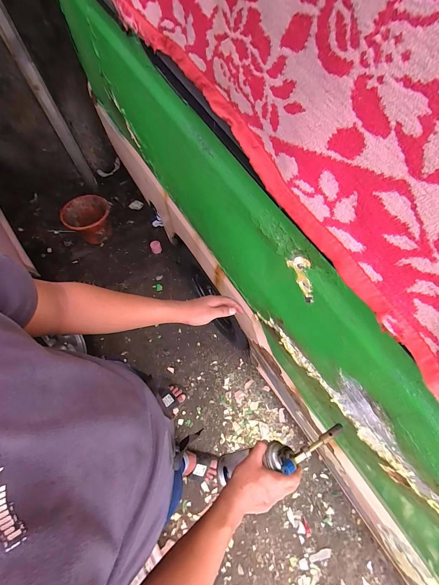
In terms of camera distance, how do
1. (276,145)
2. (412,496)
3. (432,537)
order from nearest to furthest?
(276,145)
(412,496)
(432,537)

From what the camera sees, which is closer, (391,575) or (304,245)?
(304,245)

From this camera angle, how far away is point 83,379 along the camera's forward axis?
10.73 inches

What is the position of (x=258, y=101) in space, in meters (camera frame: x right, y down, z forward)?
(0.047, -0.226, 0.302)

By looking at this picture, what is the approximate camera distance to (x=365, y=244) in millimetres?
274

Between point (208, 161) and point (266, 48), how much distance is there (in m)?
0.202

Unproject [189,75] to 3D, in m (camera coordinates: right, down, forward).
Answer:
(-0.045, -0.325, 0.382)

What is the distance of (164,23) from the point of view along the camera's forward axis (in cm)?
35.6

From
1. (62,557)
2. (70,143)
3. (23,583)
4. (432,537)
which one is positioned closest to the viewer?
(23,583)

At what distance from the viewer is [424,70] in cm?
18.0

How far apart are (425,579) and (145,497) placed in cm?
78.4

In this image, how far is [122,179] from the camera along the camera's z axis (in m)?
1.629

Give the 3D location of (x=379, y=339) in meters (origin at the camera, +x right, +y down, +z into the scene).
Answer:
(0.213, 0.062, 0.339)

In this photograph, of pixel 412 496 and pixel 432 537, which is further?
pixel 432 537

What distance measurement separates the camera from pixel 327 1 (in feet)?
0.685

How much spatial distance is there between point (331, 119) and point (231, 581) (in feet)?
4.924

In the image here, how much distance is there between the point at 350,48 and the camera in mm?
206

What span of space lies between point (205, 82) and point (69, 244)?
1.479 metres

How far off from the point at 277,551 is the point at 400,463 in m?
0.978

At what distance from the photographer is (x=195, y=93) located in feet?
1.241

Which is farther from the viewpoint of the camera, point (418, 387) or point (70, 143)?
point (70, 143)

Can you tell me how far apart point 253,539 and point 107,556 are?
115.6cm

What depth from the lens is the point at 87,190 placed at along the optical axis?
1.655 meters
